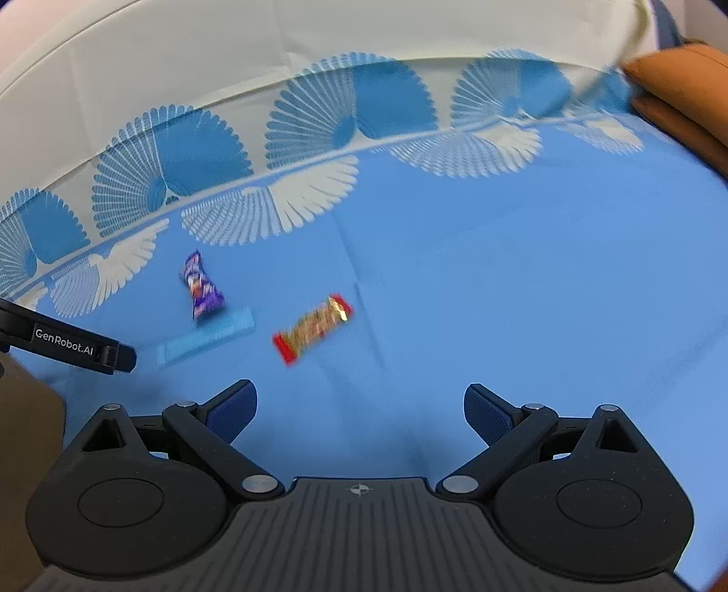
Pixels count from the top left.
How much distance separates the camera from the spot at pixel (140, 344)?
12.0 inches
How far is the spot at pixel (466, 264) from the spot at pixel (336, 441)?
7.6 inches
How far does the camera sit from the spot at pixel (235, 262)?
14.2 inches
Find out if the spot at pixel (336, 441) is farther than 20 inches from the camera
no
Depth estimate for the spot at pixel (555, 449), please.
3.1 inches
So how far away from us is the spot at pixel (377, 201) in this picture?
15.2 inches
